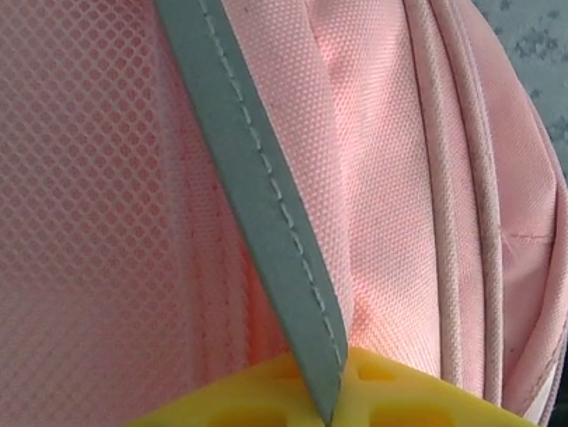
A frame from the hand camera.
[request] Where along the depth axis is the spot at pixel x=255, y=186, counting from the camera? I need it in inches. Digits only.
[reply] 3.0
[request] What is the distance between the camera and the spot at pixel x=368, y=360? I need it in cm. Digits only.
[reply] 8.4
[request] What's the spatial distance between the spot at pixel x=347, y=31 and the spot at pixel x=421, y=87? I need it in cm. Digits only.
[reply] 2.7
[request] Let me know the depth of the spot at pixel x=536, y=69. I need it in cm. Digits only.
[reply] 63.4
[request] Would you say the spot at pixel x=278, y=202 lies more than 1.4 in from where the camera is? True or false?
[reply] True
